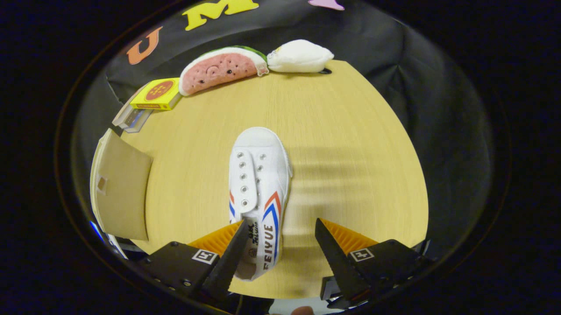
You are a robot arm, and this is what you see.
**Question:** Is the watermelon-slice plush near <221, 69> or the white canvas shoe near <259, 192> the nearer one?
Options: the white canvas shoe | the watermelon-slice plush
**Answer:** the white canvas shoe

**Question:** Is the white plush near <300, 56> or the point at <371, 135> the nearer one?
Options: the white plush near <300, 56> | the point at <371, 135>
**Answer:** the point at <371, 135>

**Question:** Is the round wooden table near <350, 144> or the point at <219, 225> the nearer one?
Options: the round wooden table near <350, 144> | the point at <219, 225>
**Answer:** the point at <219, 225>

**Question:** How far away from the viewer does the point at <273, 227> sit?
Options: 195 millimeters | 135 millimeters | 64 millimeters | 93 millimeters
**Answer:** 135 millimeters

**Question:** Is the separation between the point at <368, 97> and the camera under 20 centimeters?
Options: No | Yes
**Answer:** No

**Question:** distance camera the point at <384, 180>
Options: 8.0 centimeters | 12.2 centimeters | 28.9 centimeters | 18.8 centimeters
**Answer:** 18.8 centimeters

